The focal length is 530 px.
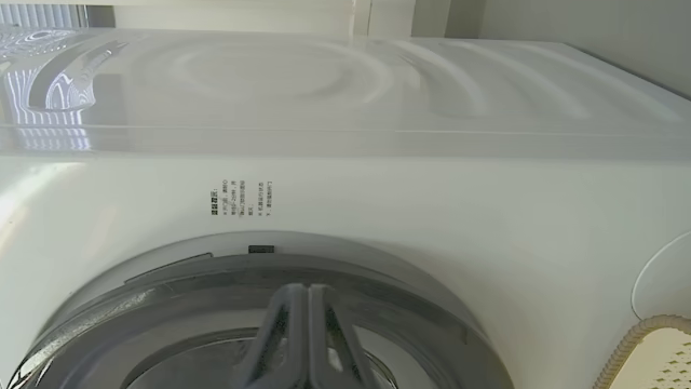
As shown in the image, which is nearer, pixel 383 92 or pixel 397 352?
pixel 397 352

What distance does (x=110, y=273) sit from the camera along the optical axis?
404 millimetres

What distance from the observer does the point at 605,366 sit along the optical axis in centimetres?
51.3

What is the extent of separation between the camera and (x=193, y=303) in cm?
37.5

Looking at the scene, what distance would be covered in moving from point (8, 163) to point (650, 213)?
1.591 feet

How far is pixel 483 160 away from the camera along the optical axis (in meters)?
0.398

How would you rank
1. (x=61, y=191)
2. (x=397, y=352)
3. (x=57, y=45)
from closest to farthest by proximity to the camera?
(x=61, y=191)
(x=397, y=352)
(x=57, y=45)

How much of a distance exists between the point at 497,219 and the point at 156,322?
0.273 m

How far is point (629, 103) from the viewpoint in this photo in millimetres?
533

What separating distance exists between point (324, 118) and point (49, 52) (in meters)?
0.353

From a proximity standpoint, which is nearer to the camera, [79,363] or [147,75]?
[79,363]

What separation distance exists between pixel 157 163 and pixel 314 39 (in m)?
0.384

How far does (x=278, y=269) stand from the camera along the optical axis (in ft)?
1.224

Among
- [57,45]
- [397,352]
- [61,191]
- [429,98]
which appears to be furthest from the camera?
[57,45]

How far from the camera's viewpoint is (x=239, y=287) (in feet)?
1.222

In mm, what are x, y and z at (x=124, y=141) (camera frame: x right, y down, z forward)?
(-162, -39, 379)

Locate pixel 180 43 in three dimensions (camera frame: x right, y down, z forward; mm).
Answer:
(-198, -182, 630)

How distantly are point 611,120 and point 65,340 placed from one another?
0.486 m

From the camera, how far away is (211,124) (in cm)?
41.2

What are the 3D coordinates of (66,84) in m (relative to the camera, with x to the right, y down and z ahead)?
(-0.260, -0.103, 0.474)

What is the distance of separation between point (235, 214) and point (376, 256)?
4.47 inches

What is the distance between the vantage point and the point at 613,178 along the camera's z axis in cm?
41.6

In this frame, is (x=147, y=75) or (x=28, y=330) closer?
(x=28, y=330)
